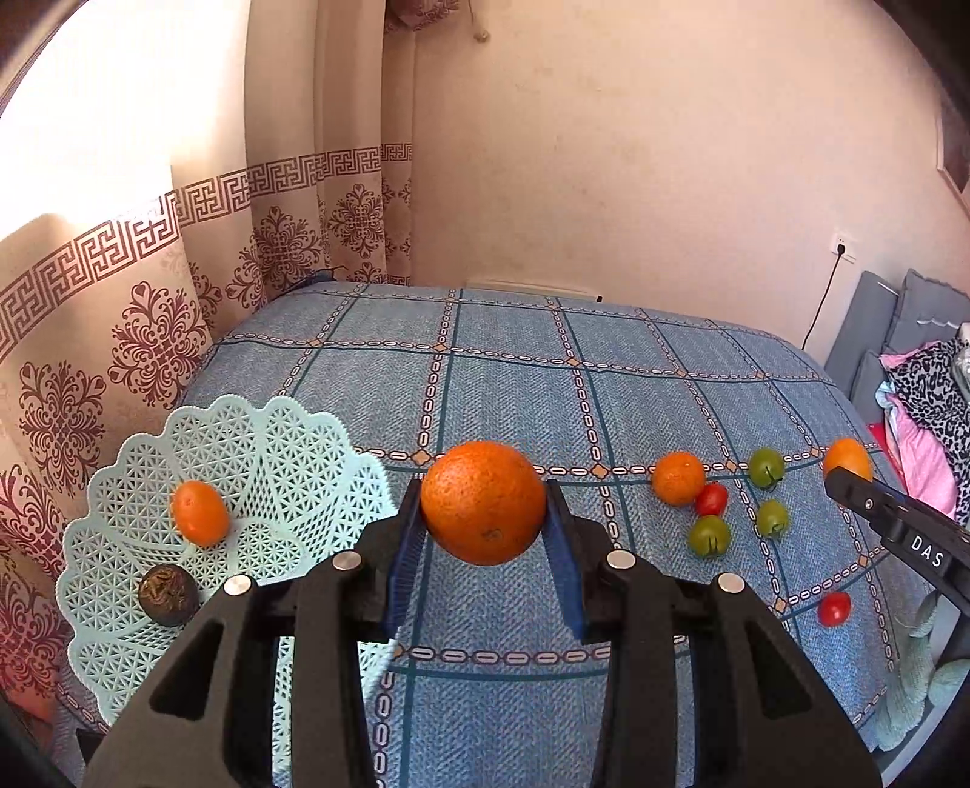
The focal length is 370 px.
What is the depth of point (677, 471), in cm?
22.3
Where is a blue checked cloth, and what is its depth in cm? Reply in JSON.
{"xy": [493, 696], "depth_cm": 13.7}
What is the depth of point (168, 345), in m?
0.266
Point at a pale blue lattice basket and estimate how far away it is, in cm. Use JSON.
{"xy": [301, 496], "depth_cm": 20.1}
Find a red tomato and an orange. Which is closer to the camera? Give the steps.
Red tomato: pixel (712, 502), depth: about 21.3 cm
Orange: pixel (483, 496), depth: about 9.7 cm
Compare the depths: 9.7 < 21.3
Closer: orange
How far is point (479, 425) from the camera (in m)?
0.274
